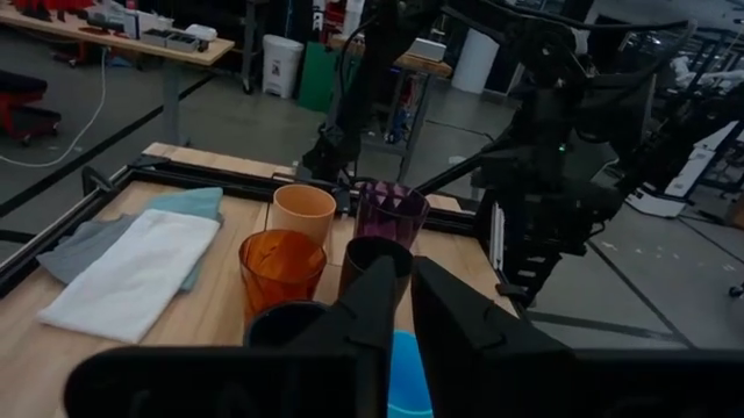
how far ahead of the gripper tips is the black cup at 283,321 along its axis Around 21.0 centimetres
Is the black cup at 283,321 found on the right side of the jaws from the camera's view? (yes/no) No
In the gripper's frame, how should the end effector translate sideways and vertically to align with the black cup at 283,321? 10.0 centimetres to the left, 16.9 centimetres down
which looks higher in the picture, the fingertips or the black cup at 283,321 The fingertips
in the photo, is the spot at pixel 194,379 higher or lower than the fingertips Lower
